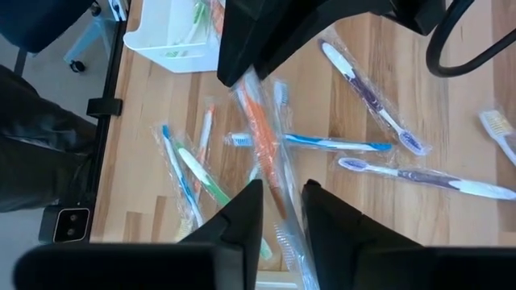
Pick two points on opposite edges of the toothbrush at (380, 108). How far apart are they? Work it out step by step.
True size: about 18.6 cm
Edges: (319, 40), (422, 155)
Apparent size = sqrt((422 - 319)^2 + (155 - 40)^2) = 154 px
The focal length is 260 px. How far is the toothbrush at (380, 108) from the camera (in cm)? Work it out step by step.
Depth = focal length * true size / apparent size = 260 * 18.6 / 154 = 31.4 cm
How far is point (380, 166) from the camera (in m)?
0.298
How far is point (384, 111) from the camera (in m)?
0.308
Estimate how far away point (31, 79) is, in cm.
155.7
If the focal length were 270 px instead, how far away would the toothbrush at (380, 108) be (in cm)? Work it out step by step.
Depth = focal length * true size / apparent size = 270 * 18.6 / 154 = 32.6 cm
